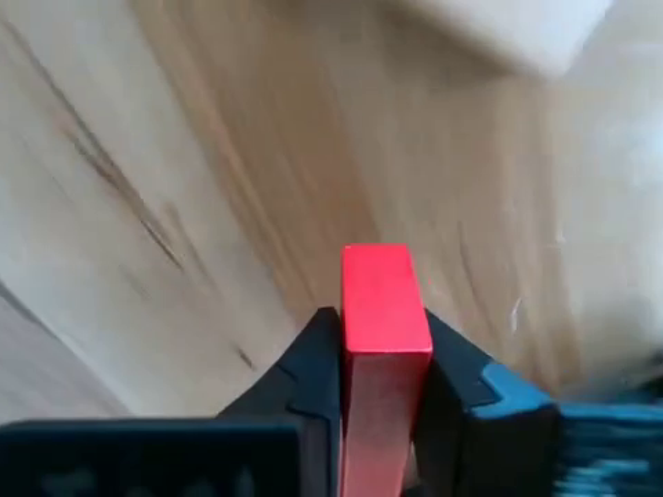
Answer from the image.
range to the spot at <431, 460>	2.9 inches
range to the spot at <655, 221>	5.8 inches
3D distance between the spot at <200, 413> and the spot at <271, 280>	2.1 inches
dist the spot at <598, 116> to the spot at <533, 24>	1.7 inches
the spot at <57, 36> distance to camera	3.3 inches
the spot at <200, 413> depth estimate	5.6 inches
